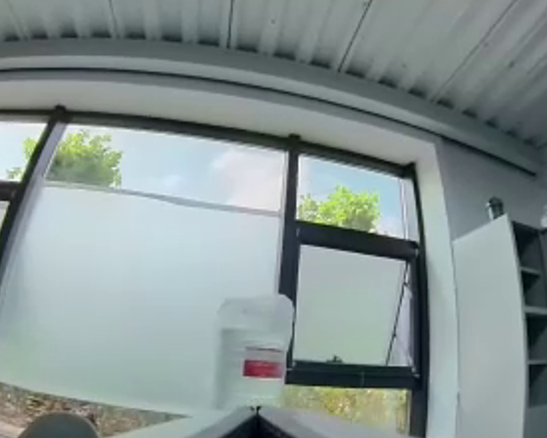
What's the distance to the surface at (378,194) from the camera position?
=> Close to 2.15 m.
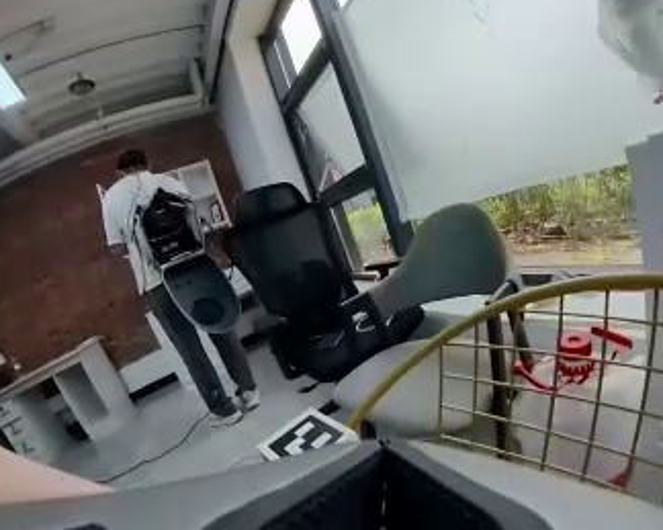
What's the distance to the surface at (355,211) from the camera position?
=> Close to 2.25 m.
